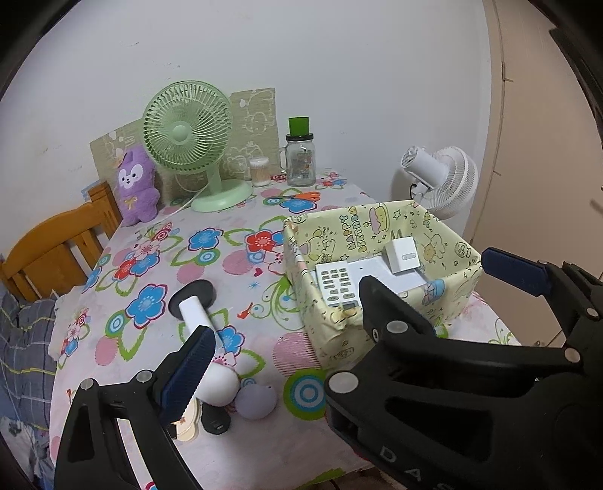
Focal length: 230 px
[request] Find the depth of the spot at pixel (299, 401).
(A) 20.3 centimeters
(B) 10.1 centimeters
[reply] A
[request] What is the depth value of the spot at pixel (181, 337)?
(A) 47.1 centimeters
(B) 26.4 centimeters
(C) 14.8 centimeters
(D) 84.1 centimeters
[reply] B
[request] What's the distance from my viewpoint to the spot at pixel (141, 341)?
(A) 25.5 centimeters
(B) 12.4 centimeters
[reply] A
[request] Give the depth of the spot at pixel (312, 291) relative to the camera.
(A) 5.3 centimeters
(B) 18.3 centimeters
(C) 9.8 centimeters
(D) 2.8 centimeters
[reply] B
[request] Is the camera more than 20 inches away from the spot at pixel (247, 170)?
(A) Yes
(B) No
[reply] A
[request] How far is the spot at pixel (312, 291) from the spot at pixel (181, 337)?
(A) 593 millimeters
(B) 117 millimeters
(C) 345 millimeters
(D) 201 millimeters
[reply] D
